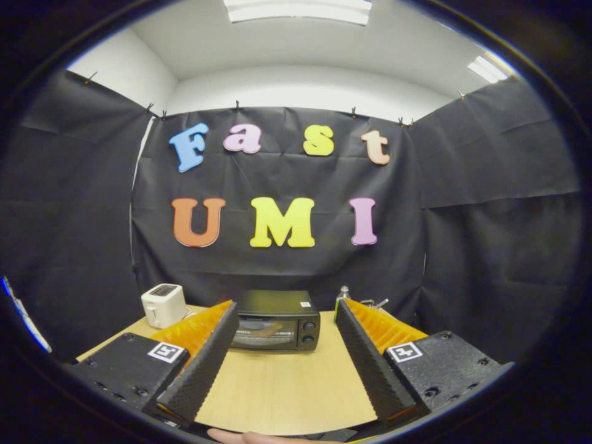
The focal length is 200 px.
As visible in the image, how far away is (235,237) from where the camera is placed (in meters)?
1.055

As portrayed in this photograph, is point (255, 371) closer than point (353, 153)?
Yes

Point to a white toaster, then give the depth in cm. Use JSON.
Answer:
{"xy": [164, 304], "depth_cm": 56.4}

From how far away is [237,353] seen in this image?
510mm

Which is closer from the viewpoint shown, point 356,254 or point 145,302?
point 145,302

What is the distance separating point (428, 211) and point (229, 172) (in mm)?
1277

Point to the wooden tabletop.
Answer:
(285, 388)

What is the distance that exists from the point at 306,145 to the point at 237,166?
0.453 meters

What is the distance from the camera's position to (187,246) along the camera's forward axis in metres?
1.006

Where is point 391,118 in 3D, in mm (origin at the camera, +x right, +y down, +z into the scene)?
(779, -970, 1256)

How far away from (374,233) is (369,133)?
31.45 inches

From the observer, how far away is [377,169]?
117.5 cm

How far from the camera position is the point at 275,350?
21.25 inches

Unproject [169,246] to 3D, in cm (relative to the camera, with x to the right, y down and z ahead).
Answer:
(-73.9, 16.5, 98.8)

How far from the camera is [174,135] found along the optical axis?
1076 mm

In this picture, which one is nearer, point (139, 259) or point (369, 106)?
point (139, 259)

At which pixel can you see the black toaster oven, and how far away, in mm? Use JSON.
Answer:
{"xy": [275, 320], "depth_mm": 530}

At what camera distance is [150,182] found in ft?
3.273

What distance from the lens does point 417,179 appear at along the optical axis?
3.784ft

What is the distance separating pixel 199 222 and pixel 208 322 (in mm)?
1059
